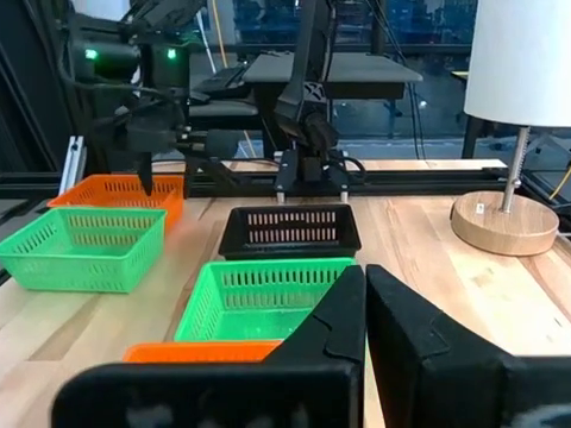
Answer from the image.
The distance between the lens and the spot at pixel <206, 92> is 108.2cm.
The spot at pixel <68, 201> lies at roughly 56.7cm from the camera.
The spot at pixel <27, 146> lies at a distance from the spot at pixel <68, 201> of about 231.0cm.
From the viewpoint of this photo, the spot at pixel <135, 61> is 44.2cm away.
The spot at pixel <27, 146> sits 248.0cm from the camera.
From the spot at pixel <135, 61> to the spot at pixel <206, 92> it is 66.4cm.
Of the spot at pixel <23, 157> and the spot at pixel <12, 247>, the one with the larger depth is the spot at pixel <23, 157>.
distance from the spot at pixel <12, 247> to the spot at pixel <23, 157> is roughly 236.5cm
